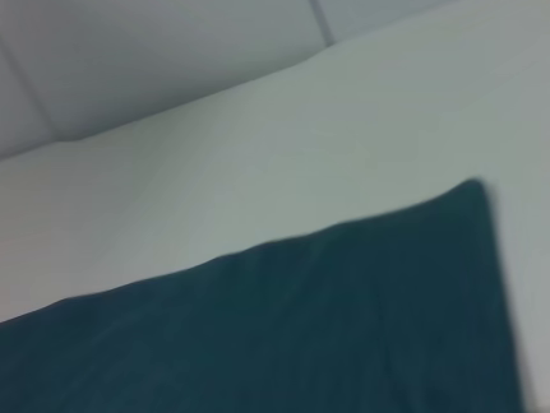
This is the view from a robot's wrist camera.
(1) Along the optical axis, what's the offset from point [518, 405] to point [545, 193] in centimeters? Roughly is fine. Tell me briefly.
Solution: Just about 13 centimetres.
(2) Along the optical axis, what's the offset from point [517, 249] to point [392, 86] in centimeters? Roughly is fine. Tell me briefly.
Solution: Just about 27 centimetres.
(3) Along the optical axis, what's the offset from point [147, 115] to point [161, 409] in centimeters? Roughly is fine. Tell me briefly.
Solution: Just about -49 centimetres.
